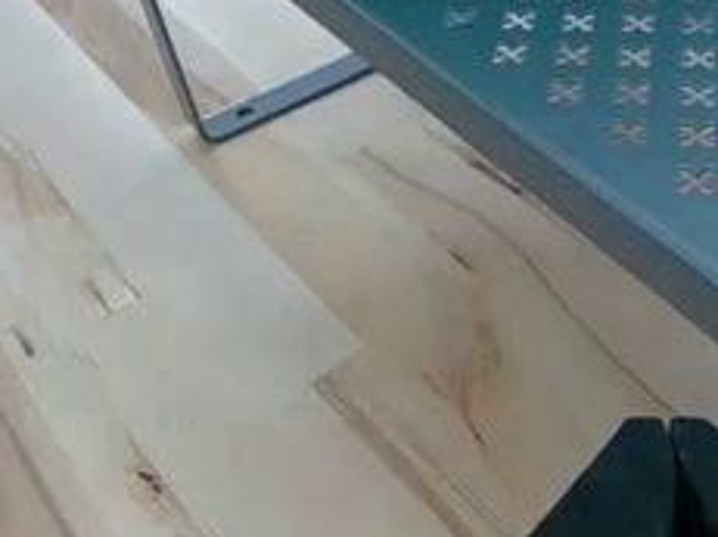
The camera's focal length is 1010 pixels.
1. Does the spot at [7, 88] appear closer to the camera than the spot at [234, 175] in this picture? Write 1 for yes and 0 for no.
0
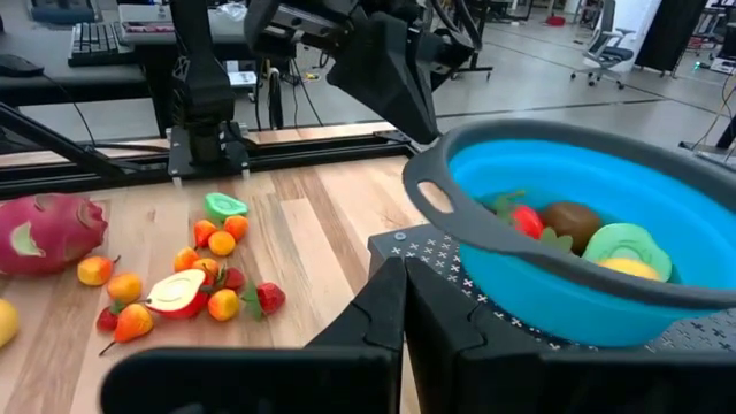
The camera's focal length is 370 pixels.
2. Does the spot at [82, 280] appear closer to the camera than the spot at [51, 160] in this picture? Write 1 for yes and 0 for no.
1
